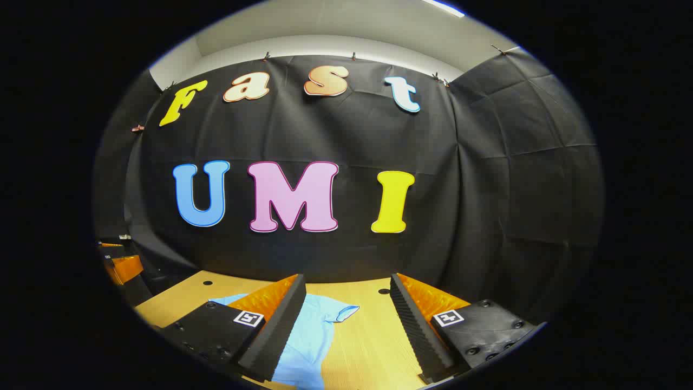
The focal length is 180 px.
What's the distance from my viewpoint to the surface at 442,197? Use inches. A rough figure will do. 28 inches
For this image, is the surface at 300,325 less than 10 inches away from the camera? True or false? false
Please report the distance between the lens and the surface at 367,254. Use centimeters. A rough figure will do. 74 centimeters
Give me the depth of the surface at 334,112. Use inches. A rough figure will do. 25 inches
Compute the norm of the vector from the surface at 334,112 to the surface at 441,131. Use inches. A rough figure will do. 21 inches
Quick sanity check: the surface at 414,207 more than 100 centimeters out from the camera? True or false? false
